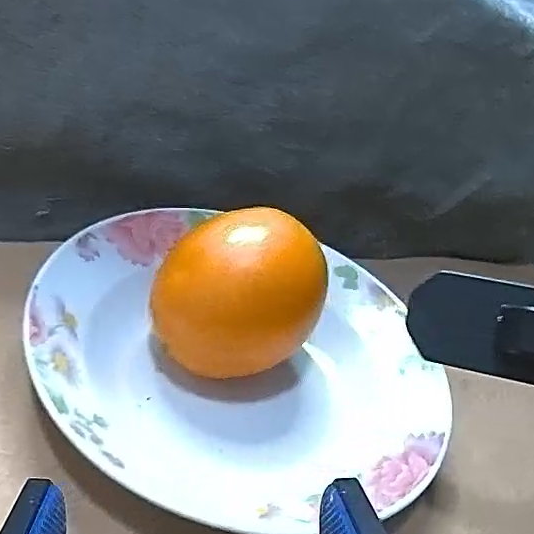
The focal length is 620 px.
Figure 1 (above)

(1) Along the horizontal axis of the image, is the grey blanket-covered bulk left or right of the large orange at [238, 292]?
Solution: left
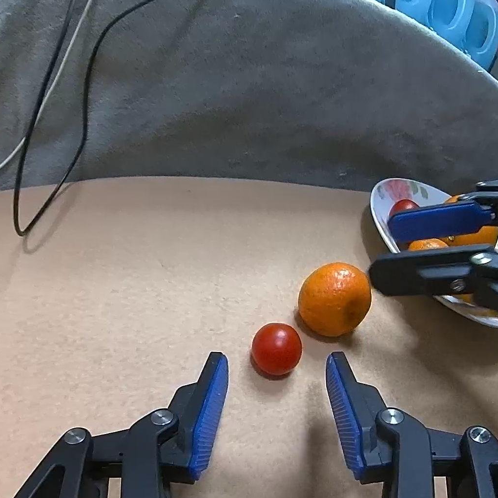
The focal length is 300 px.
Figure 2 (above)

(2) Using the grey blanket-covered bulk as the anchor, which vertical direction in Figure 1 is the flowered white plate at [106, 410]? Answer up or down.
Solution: down
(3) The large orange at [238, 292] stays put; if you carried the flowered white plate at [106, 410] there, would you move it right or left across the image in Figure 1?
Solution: right
